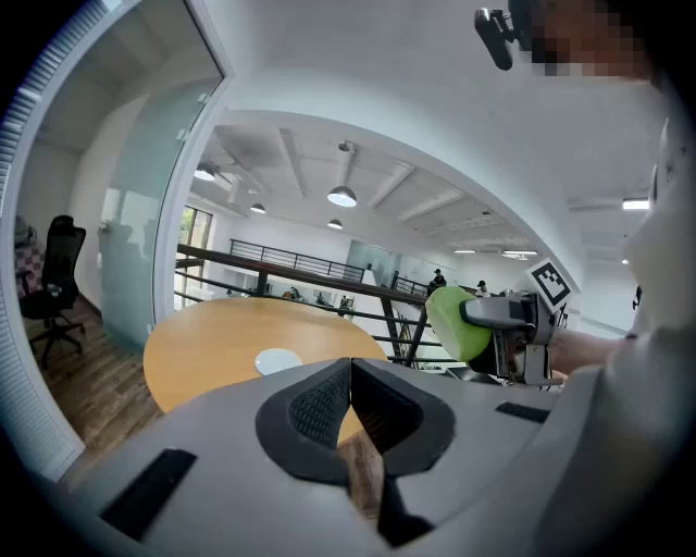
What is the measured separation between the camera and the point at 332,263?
638.9 cm

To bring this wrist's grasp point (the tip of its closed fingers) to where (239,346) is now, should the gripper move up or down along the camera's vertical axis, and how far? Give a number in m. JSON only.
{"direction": "down", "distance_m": 0.197}

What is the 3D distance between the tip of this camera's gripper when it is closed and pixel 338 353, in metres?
0.60

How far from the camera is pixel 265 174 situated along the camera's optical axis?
178.20 inches

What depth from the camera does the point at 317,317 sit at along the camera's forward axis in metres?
0.98

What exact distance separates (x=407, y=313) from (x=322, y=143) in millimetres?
5555

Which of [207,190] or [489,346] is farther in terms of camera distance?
[207,190]

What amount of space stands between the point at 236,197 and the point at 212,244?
8.577ft

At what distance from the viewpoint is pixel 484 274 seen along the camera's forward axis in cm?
570.7

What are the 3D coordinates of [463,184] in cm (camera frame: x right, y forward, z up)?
(115.0, 131.6, 93.5)

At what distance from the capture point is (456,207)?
13.548ft

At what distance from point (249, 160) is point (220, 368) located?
5490 millimetres

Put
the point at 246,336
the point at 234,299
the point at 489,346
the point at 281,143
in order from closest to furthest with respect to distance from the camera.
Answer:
the point at 489,346, the point at 246,336, the point at 234,299, the point at 281,143

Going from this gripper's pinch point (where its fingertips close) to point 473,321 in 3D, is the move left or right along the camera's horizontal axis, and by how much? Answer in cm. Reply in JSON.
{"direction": "right", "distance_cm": 11.7}

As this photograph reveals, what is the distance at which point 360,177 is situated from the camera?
445.3cm

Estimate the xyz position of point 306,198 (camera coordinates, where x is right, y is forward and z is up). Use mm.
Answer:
(-1692, 6008, 3127)

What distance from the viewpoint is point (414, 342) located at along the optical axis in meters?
1.32

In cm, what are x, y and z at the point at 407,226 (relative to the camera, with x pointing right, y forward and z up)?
(247.6, 659.2, 216.0)

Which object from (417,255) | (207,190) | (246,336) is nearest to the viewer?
(246,336)

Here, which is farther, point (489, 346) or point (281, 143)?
point (281, 143)

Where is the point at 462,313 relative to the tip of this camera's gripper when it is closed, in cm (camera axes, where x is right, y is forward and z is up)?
(11.1, 4.0, 1.5)

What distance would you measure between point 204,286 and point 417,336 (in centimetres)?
648.1

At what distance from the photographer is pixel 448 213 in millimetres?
4695

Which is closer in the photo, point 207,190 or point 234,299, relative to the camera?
point 234,299

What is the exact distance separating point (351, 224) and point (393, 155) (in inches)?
204.63

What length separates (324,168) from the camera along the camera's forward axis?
4.12m

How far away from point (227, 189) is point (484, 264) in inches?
374.79
